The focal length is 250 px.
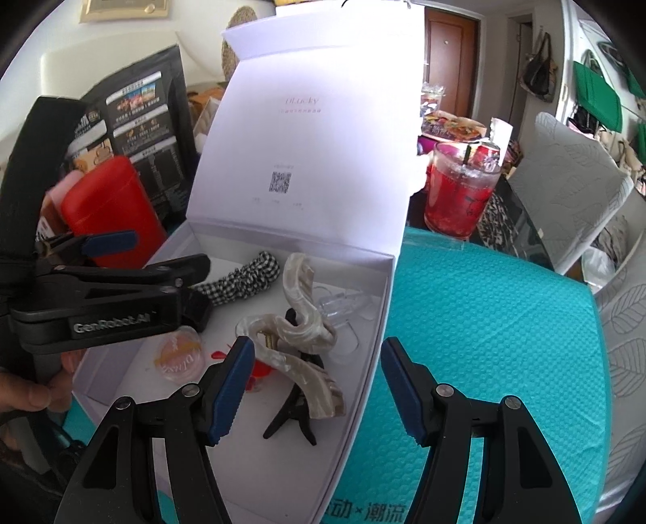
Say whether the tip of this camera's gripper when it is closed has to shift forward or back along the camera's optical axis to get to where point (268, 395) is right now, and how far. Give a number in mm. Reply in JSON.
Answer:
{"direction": "forward", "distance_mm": 47}

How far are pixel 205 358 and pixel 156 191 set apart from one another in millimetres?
245

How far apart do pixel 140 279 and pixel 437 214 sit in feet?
1.010

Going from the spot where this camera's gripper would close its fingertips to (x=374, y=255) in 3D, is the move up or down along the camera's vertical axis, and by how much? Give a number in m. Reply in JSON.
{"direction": "up", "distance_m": 0.052}

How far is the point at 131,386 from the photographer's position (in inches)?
6.90

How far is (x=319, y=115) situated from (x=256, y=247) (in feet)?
0.462

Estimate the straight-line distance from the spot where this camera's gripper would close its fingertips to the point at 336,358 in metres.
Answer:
0.074

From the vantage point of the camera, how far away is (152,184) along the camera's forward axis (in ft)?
0.899

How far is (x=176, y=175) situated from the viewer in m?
0.286

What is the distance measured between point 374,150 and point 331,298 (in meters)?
0.137

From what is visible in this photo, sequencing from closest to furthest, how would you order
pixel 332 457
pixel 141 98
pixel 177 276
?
1. pixel 177 276
2. pixel 332 457
3. pixel 141 98

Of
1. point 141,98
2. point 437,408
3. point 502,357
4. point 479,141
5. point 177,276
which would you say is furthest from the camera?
point 479,141

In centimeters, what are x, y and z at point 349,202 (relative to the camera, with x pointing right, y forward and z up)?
(2.6, 19.3, 5.8)

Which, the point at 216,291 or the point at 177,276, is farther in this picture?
the point at 216,291

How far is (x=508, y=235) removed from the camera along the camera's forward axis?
29.5cm

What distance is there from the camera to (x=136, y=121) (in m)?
0.216

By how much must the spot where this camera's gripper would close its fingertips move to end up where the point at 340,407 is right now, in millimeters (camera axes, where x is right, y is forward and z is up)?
(12, 2, -41)

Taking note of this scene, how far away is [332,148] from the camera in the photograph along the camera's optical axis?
7.64 inches

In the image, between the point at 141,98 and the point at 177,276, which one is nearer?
the point at 177,276

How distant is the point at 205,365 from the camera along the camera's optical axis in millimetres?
192

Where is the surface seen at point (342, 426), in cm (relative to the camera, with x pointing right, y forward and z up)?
(1.8, 15.8, -11.2)

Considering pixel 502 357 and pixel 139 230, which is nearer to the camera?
pixel 502 357

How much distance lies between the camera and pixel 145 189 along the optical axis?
273mm

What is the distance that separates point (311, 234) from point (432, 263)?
13.8 cm

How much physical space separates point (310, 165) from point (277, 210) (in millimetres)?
49

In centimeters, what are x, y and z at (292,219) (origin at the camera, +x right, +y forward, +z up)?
(-2.1, 20.8, 4.7)

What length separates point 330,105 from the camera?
0.630ft
